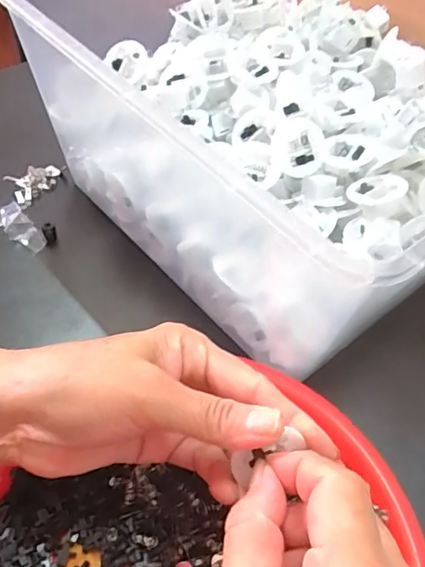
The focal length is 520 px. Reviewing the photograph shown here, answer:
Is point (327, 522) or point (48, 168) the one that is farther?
point (48, 168)

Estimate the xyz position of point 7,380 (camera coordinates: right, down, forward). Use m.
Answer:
(-0.084, 0.040, 0.209)

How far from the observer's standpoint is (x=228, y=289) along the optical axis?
306 mm

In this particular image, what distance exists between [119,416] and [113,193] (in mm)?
197

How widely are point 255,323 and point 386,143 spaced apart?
137 mm

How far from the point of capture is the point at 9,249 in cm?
37.4

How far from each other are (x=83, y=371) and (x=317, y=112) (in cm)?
22.8

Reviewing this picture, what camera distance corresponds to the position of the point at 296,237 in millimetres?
205

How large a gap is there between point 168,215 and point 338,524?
0.216 m

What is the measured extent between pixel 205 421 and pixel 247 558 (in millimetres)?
53

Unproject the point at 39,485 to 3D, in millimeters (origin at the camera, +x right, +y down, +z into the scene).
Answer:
(-89, 104, 257)

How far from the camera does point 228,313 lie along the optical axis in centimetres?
32.3

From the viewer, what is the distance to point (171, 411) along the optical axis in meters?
0.203

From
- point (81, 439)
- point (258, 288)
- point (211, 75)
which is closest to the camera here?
point (81, 439)

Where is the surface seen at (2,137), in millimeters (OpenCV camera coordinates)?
(-175, -119, 445)

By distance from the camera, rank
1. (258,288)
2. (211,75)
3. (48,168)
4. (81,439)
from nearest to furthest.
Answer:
(81,439)
(258,288)
(211,75)
(48,168)

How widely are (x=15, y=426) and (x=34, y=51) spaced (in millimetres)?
237

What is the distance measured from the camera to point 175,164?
328 millimetres

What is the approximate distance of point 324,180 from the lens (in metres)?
0.322

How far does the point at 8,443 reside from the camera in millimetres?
214

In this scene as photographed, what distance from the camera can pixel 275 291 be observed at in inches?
11.57

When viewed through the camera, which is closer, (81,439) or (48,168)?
(81,439)

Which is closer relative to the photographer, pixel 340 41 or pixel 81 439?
pixel 81 439
